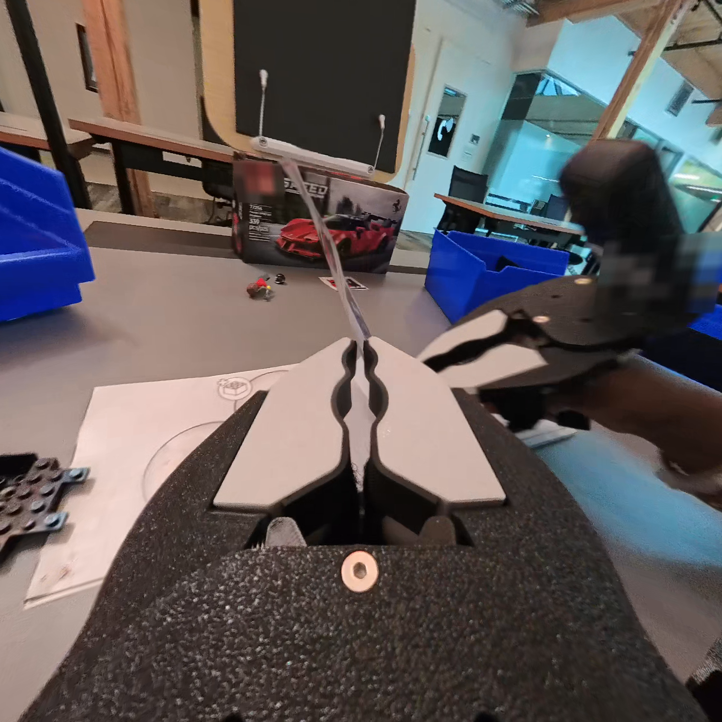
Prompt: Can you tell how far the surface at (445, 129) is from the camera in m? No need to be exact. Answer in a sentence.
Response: Relative to the camera, the surface at (445, 129) sits at a depth of 4.6m.

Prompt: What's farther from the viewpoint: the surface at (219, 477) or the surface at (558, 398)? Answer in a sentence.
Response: As for the surface at (219, 477) and the surface at (558, 398), the farther away is the surface at (558, 398).

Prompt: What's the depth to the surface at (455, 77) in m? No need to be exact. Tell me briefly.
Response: The surface at (455, 77) sits 4.3m from the camera.

